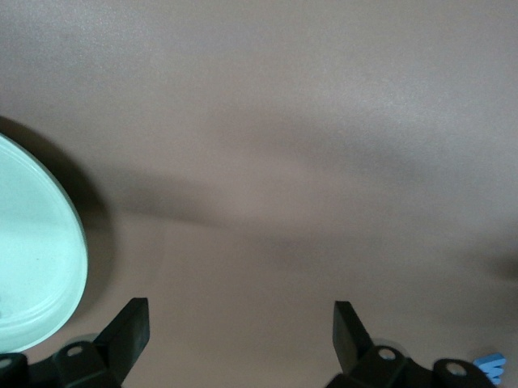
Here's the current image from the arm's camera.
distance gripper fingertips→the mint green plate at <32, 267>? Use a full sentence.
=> Distance from the claw tips to the mint green plate at <32, 267> is estimated at 7.8 inches.
